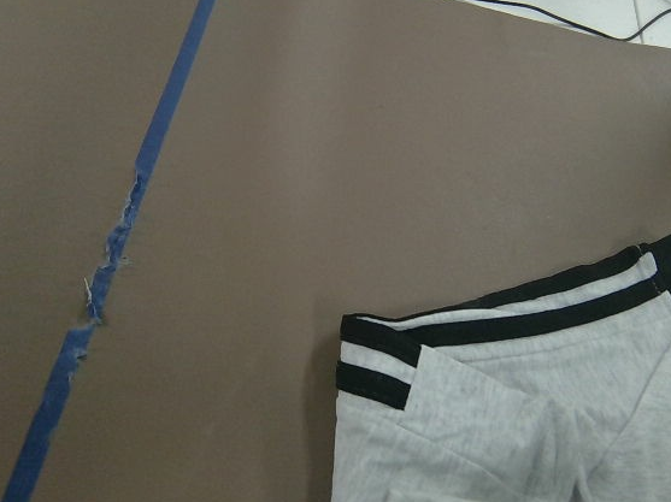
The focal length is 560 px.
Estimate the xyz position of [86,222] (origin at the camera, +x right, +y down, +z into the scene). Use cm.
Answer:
(-12.3, -1.4, 28.0)

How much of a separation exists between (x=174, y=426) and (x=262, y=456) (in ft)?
0.131

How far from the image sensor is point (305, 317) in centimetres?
27.5

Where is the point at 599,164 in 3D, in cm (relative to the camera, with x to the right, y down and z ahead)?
(16.9, -5.6, 35.7)

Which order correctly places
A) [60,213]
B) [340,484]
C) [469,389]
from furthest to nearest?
[60,213], [469,389], [340,484]

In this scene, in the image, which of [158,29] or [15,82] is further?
[158,29]

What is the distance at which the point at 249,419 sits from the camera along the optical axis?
0.248 metres

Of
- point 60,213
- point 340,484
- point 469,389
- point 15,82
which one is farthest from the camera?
point 15,82

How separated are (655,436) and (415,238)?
0.156m

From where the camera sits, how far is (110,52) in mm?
332

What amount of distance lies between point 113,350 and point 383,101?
0.213m

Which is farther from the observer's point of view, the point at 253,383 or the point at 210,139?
the point at 210,139

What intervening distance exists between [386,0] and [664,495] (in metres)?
0.343

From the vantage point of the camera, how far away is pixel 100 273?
269 mm

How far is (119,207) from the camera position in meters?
0.286

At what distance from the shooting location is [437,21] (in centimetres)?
39.4

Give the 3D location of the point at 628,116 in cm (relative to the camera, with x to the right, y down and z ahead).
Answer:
(20.1, -9.3, 38.2)

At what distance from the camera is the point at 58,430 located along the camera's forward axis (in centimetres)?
23.4

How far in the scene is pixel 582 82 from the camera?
39.0 cm

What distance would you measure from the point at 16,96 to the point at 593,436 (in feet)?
1.138

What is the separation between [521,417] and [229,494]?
0.135 metres

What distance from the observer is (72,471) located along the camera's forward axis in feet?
0.746
